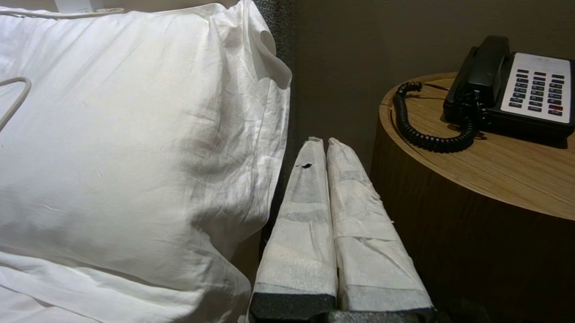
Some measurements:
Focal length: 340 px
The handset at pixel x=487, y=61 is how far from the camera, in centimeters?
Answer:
Roughly 48.4 cm.
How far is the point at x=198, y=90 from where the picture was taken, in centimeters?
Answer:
Roughly 37.5 cm.
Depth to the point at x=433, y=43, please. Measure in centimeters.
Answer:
Roughly 68.6 cm.
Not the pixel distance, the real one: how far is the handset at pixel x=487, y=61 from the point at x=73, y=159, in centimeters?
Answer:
Roughly 53.5 cm.
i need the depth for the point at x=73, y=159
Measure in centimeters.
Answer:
Roughly 30.1 cm.
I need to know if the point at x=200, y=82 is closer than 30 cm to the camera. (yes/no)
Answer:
No.
